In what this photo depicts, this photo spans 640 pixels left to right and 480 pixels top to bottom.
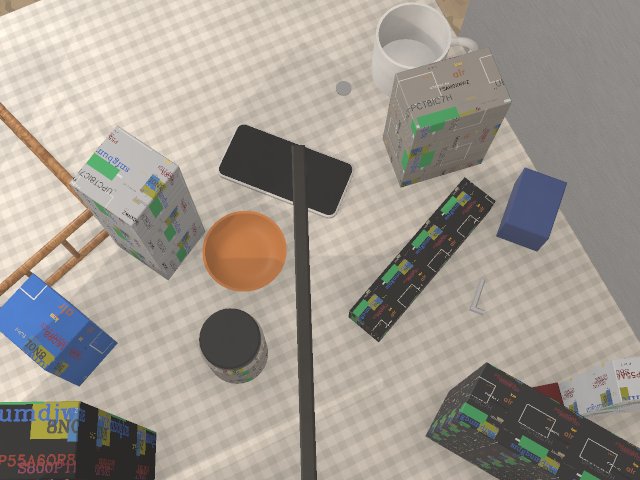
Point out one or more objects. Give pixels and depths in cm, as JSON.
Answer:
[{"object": "box", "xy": [140, 201], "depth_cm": 76.6}, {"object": "mug", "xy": [411, 42], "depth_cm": 103.8}]

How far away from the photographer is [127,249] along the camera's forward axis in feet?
3.07

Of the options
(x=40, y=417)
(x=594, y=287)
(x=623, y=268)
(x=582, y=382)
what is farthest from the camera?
(x=623, y=268)

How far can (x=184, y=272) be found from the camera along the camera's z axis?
95.6cm

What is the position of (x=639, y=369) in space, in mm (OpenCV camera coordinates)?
(279, 113, 740)

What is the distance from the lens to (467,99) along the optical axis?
0.84 m

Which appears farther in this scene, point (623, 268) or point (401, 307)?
point (623, 268)

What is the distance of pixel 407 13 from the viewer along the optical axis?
98.4 centimetres

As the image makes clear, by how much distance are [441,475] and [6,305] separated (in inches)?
18.72

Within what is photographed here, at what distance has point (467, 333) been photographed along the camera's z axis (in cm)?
93.8

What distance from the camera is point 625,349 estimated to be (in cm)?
93.4

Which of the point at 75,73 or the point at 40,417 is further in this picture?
the point at 75,73

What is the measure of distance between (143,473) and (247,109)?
1.431 ft

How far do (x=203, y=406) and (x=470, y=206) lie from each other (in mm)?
366

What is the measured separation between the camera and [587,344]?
935 mm

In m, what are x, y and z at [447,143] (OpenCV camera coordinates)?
(0.135, -0.102, 0.894)

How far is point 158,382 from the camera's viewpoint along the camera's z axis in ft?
3.02

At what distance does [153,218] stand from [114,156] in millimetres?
68
